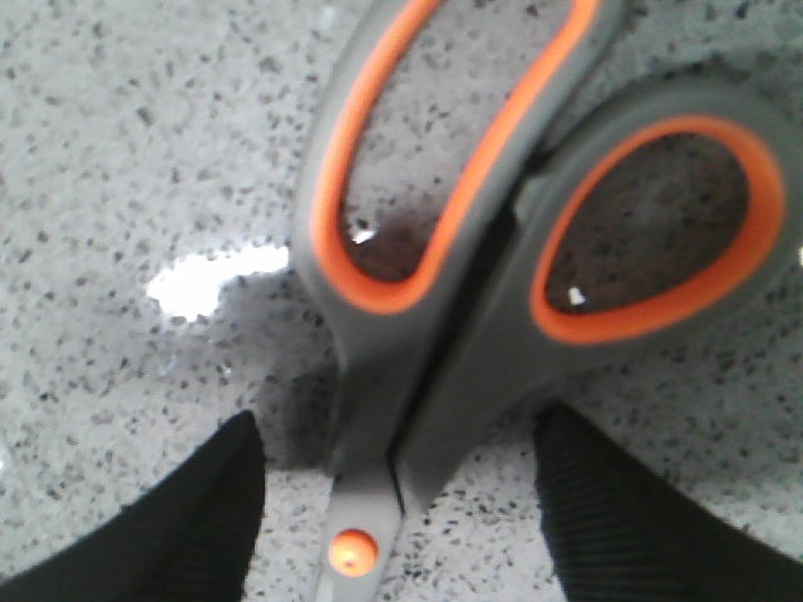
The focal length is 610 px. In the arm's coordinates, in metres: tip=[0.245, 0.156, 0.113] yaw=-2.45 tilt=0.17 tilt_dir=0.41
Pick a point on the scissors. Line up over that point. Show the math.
Scissors: pixel (444, 345)
Going straight down, the gripper lands at: (409, 454)
Offset right in the image ≈ 0.007 m
Offset up in the image ≈ 0.023 m
Image right, in the arm's axes = (cos(yaw), sin(yaw)) = (cos(-2.45), sin(-2.45)) = (-0.770, -0.638)
Image up, in the arm's axes = (-sin(yaw), cos(yaw)) = (0.638, -0.770)
Move = offset right * image right + offset up * image up = 0.007 * (-0.770, -0.638) + 0.023 * (0.638, -0.770) = (0.009, -0.022) m
New position = tip + move = (0.245, 0.156) + (0.009, -0.022) = (0.254, 0.134) m
Distance to move = sqrt(0.009^2 + (-0.022)^2) = 0.024 m
Lined up before the move (within 0.02 m)? 0.024 >= 0.02, so no
